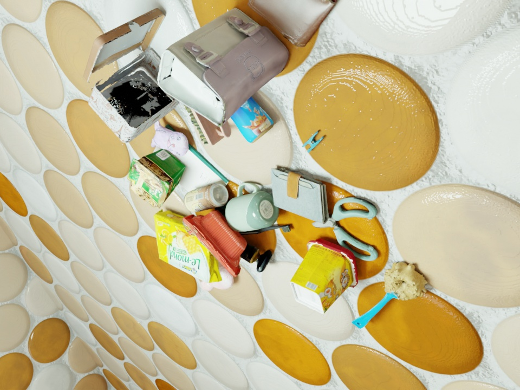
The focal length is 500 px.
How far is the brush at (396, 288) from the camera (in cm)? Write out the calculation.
Opposite edges: (351, 322), (426, 281)
Physical size across the view ≈ 18.1 cm
Size in pixels = √((426 − 351)² + (322 − 281)²) = 85 px
Distance from the camera = focal length × physical size ÷ size in pixels = 500 × 18.1 ÷ 85 = 106.5 cm
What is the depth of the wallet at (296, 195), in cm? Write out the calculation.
Opposite edges: (272, 168), (325, 222)
Physical size across the view ≈ 15.8 cm
Size in pixels = √((325 − 272)² + (222 − 168)²) = 76 px
Distance from the camera = focal length × physical size ÷ size in pixels = 500 × 15.8 ÷ 76 = 103.9 cm
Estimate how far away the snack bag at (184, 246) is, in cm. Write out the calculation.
Opposite edges: (158, 212), (212, 283)
Physical size across the view ≈ 25.2 cm
Size in pixels = √((212 − 158)² + (283 − 212)²) = 89 px
Distance from the camera = focal length × physical size ÷ size in pixels = 500 × 25.2 ÷ 89 = 141.6 cm
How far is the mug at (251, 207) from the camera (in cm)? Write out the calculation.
Opposite edges: (224, 209), (278, 209)
Physical size across the view ≈ 12.4 cm
Size in pixels = 278 − 224 = 54 px
Distance from the camera = focal length × physical size ÷ size in pixels = 500 × 12.4 ÷ 54 = 114.8 cm
